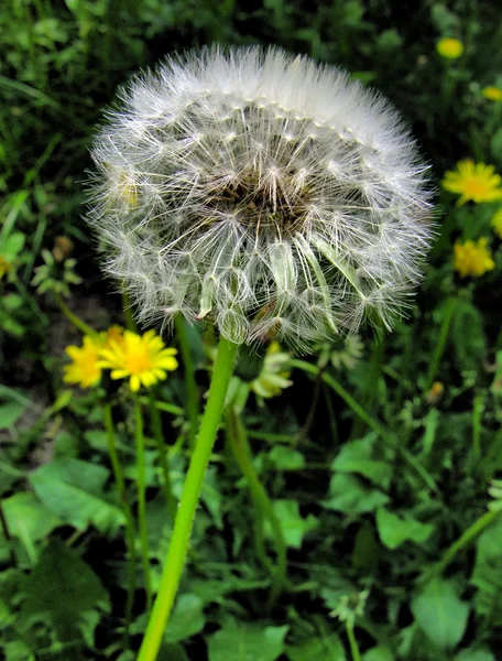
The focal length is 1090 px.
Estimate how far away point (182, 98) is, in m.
0.170
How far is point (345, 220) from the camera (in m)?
0.163
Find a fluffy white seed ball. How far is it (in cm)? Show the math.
Position in the image: (261, 196)
Edge pixels: (96, 147), (426, 249)
Size in the image = sqrt((426 - 96)**2 + (249 - 147)**2) = 345 px
True size ~ 5.2 cm
Distance = focal length * true size / size in the image = 1090 * 5.2 / 345 = 16.4 cm
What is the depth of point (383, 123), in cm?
17.1
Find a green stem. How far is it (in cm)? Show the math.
Position in the image: (188, 501)
Edge pixels: (149, 660), (230, 343)
Size in the image = sqrt((230 - 149)**2 + (660 - 343)**2) = 327 px
True size ~ 4.6 cm
Distance = focal length * true size / size in the image = 1090 * 4.6 / 327 = 15.3 cm
